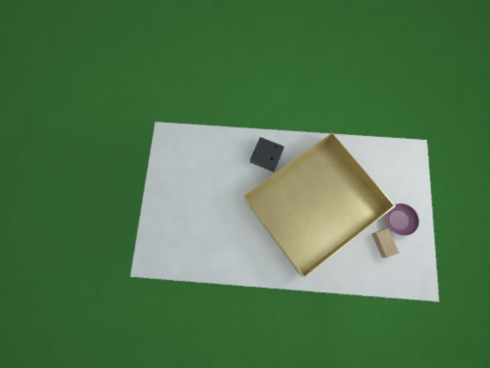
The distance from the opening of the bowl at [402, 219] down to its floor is 2.3 centimetres.
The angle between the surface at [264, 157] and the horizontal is 0°.
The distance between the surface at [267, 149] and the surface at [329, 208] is 27.4 centimetres.
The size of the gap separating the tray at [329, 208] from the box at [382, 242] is 3.1 centimetres.
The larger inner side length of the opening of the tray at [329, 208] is 34.3 centimetres.
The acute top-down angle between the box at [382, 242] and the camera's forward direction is 17°.
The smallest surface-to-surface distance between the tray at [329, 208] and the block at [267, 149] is 1.5 centimetres.
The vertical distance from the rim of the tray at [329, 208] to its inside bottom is 6.3 centimetres.
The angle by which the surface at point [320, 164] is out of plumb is 90°.
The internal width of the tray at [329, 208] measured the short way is 28.7 centimetres.
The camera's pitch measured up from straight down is 14°.
